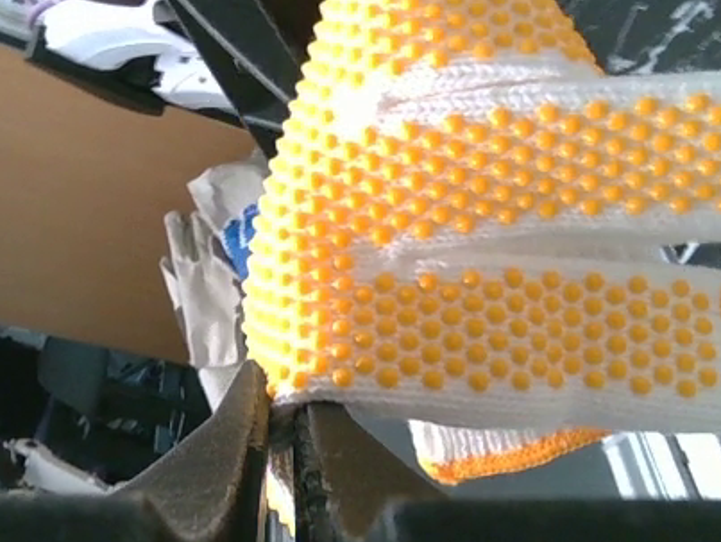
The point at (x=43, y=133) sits 926 mm from the camera.
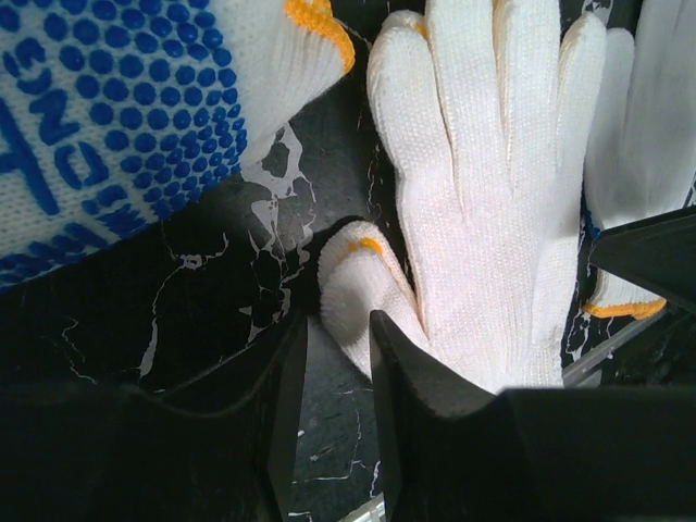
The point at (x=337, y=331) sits 155 mm from the camera.
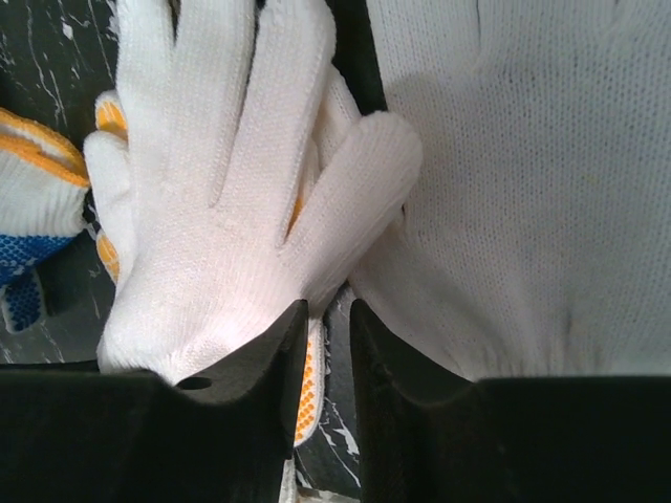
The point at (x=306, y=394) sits 185 mm from the camera.
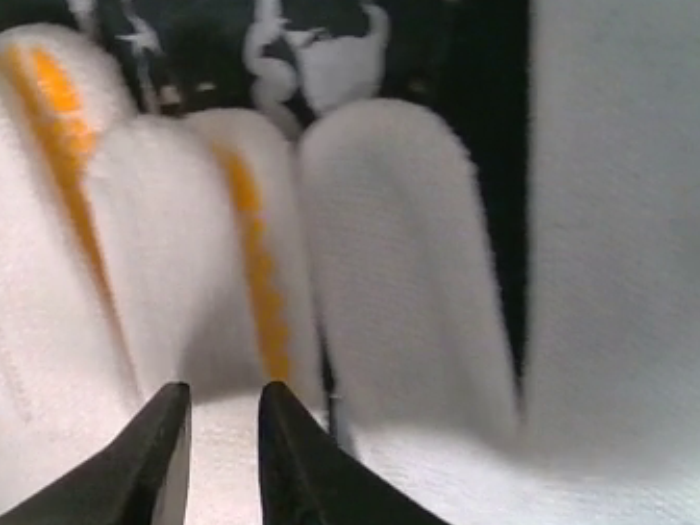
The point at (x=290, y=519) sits 89 mm from the camera.
